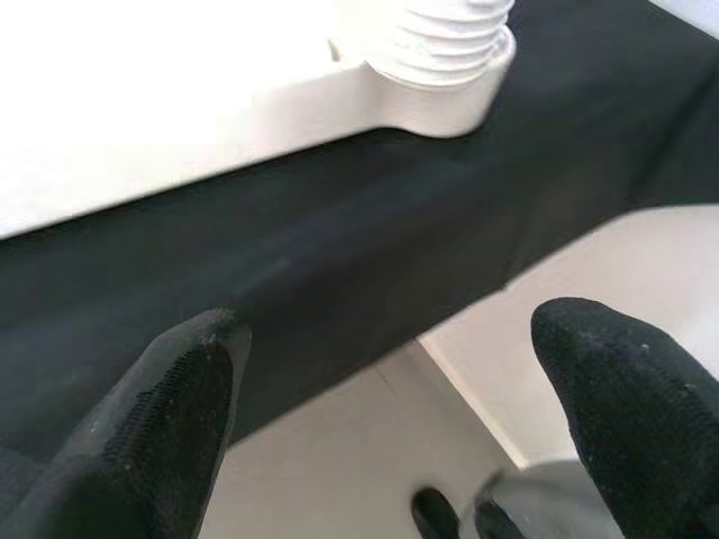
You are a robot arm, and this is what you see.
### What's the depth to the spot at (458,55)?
19.0 cm

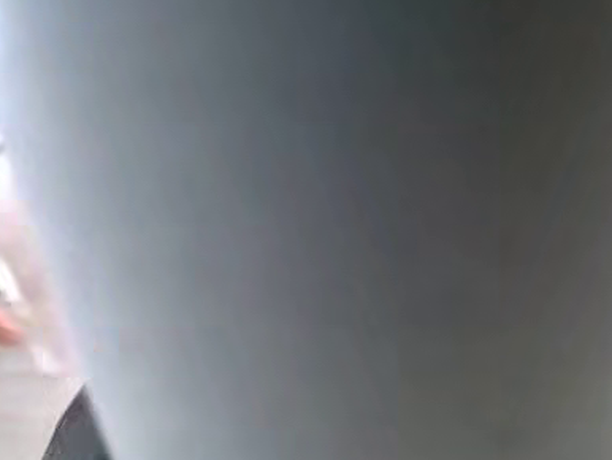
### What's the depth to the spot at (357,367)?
5.3 cm

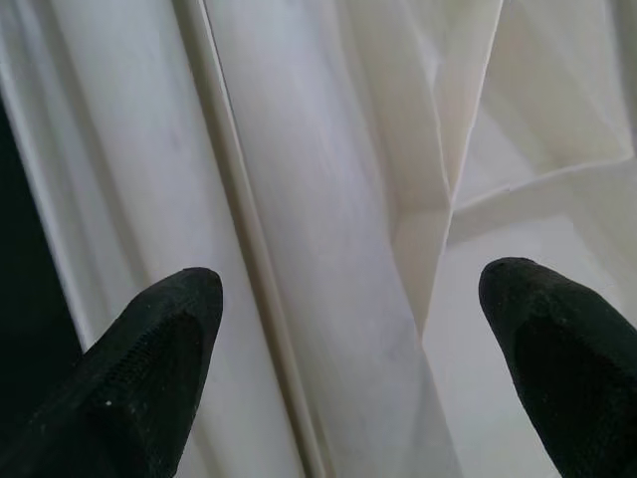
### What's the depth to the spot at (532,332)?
7.6 cm

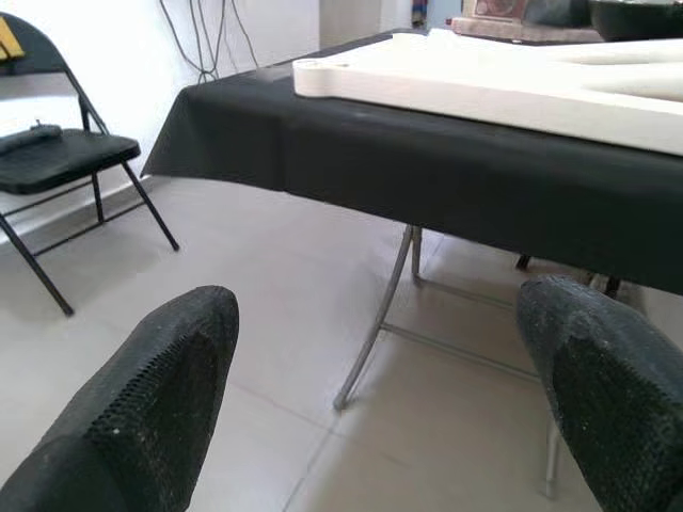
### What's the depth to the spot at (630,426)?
6.5 cm

